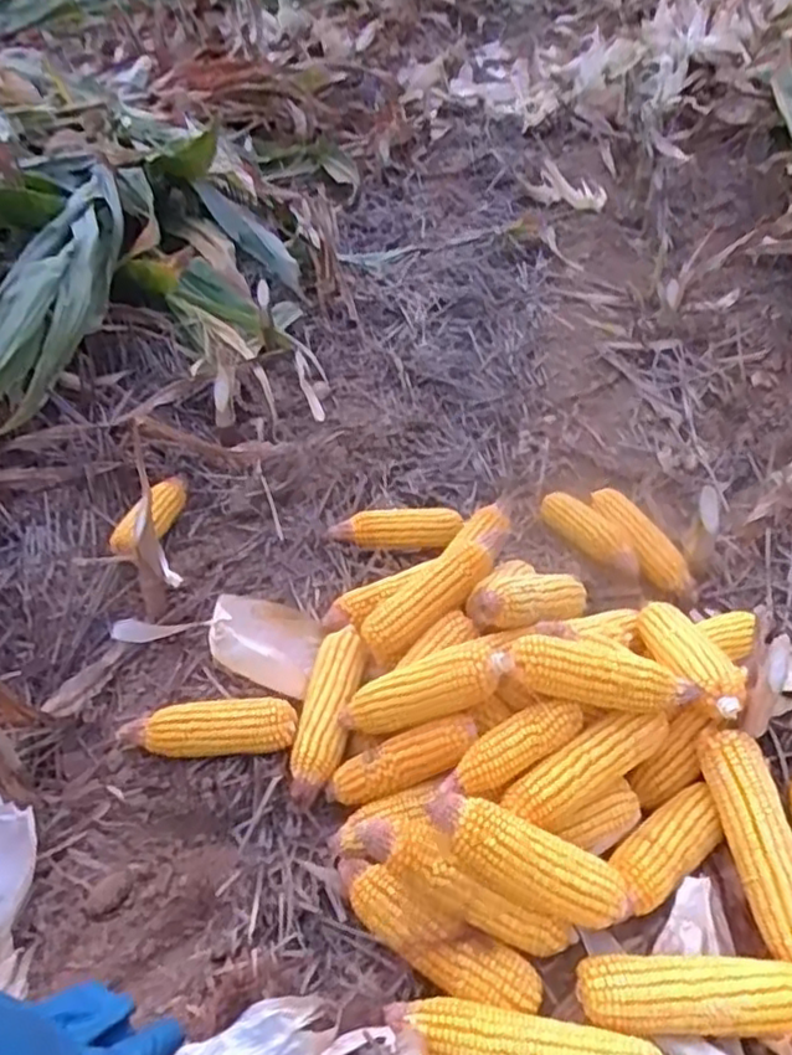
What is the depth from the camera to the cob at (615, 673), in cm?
74.4
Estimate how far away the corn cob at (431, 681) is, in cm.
76.3
